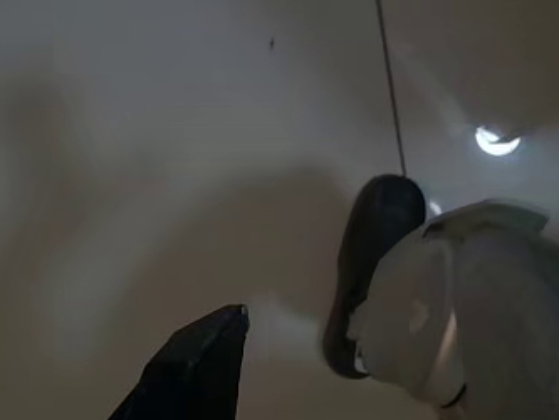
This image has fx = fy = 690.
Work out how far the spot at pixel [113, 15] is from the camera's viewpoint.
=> 0.632 m
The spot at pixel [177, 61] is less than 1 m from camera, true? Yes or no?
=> Yes
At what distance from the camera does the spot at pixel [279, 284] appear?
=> 0.648 m
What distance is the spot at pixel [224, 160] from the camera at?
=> 0.636 m
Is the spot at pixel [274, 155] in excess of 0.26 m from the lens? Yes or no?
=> Yes
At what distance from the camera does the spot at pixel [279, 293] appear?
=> 0.649 m
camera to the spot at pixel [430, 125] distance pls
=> 0.614 m
